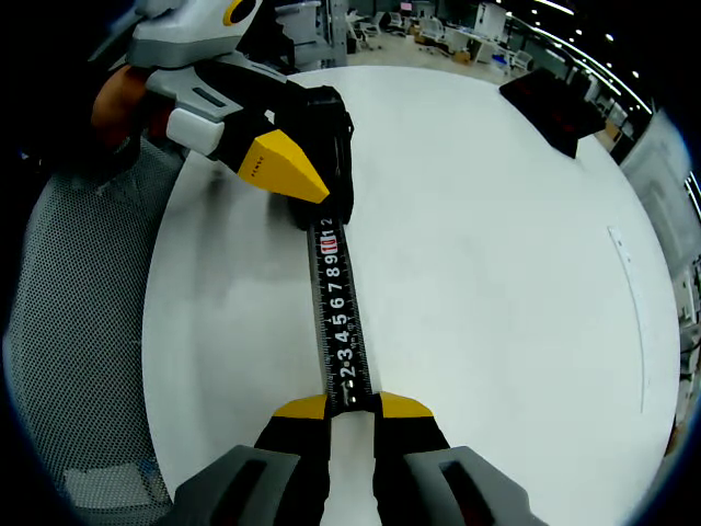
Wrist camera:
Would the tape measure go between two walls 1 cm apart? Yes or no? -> no
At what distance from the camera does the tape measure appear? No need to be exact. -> roughly 12 cm
